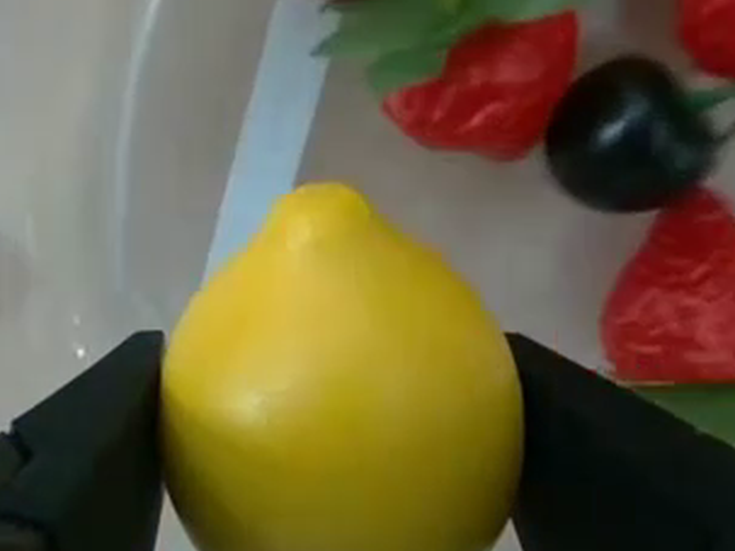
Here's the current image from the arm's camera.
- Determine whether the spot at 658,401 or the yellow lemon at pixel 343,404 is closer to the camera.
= yellow lemon at pixel 343,404
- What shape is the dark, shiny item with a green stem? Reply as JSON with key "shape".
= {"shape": "round"}
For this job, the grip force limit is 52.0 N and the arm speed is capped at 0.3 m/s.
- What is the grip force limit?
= The grip force limit is 52.0 N.
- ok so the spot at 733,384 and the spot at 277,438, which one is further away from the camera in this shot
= spot at 733,384
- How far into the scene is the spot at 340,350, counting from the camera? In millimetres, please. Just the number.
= 80
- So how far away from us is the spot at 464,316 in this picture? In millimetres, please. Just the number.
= 89
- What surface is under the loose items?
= A pale, light-coloured surface
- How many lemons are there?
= There is one lemon.
